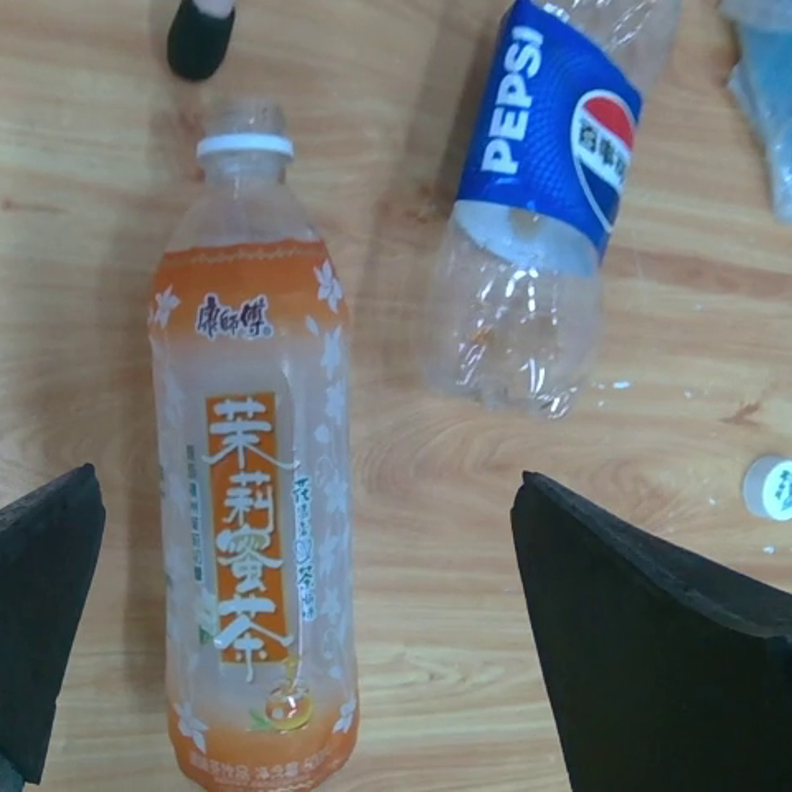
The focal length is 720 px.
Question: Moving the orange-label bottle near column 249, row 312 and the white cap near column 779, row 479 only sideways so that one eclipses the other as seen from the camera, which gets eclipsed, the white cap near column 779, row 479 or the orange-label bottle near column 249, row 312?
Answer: the white cap

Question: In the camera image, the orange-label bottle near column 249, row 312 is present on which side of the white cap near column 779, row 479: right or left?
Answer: left

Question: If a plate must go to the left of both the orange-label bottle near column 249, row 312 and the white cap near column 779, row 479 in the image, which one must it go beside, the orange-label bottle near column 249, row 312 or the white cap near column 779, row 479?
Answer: the orange-label bottle

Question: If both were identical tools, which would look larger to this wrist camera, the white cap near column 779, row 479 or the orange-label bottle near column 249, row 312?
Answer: the orange-label bottle

